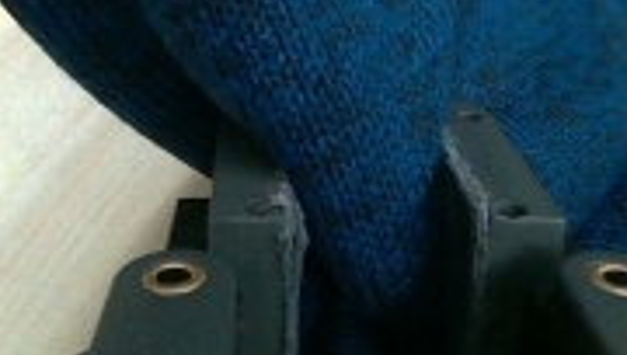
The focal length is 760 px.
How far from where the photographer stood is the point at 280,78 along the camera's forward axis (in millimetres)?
84

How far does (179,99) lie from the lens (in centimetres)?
10.0

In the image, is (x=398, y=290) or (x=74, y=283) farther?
(x=74, y=283)

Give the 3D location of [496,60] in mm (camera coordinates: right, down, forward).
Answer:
(34, -22, 141)

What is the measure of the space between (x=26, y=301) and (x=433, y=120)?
0.120m

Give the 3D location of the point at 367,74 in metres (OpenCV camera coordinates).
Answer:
(0.006, -0.012, 0.087)

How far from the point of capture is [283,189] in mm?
84

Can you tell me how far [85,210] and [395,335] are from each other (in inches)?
4.54

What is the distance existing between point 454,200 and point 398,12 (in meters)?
0.025

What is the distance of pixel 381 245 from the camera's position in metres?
0.088

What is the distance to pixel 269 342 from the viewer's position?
0.082m

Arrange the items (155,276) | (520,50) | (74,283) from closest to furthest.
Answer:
(155,276) → (520,50) → (74,283)

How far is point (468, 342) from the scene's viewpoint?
0.082m

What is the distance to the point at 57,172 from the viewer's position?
0.616 ft

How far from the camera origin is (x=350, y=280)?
0.295 feet

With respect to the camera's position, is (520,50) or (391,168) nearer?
(391,168)

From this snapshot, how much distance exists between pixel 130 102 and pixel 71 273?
0.092 meters

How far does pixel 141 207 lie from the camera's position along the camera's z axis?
191 millimetres

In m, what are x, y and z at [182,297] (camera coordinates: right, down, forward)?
(-0.012, 0.011, 0.070)

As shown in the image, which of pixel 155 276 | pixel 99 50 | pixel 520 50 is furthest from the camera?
pixel 520 50

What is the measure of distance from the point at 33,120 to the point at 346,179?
0.130 meters

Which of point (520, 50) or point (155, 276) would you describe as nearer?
point (155, 276)
